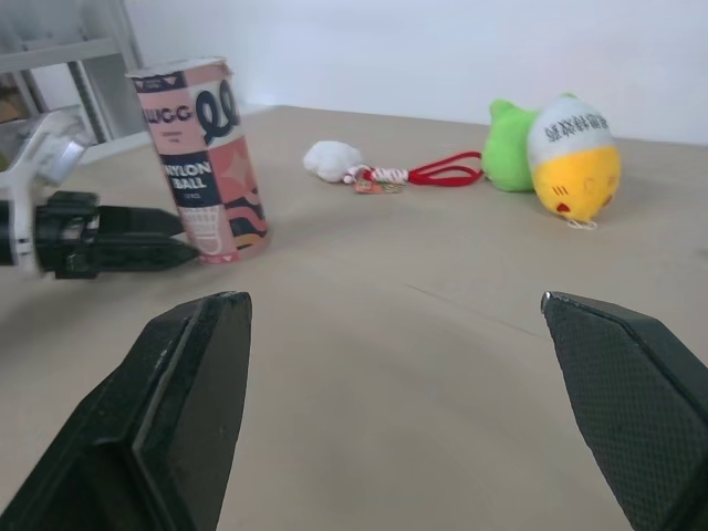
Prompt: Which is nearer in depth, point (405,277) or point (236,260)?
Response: point (405,277)

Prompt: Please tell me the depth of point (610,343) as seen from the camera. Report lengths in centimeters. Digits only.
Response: 8

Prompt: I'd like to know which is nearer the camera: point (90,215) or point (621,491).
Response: point (621,491)

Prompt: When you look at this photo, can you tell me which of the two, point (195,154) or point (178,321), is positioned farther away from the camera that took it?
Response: point (195,154)

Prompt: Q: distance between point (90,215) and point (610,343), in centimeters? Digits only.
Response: 34

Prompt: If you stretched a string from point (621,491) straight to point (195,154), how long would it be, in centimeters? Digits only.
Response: 30

